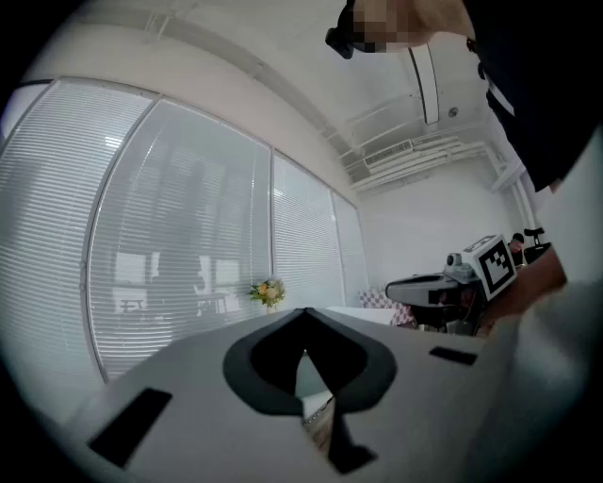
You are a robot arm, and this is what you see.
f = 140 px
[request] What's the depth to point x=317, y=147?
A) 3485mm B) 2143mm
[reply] B
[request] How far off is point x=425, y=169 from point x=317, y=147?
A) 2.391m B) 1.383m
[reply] A
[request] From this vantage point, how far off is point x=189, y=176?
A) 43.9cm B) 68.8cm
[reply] B
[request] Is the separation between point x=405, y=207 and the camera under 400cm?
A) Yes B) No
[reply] A
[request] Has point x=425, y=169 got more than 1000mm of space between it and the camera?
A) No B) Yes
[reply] B
